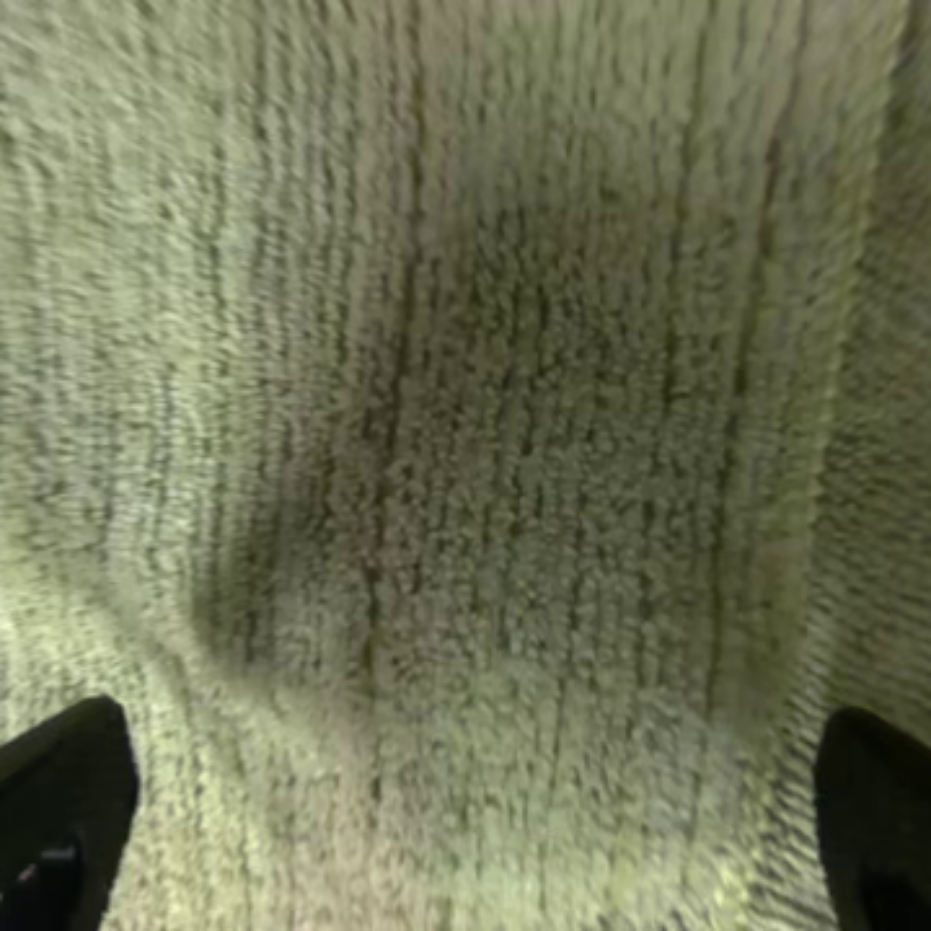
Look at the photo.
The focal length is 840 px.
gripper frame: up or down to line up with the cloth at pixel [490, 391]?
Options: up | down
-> up
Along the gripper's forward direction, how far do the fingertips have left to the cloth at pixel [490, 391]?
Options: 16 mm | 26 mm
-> 26 mm
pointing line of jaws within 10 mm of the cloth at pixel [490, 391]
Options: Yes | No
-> No
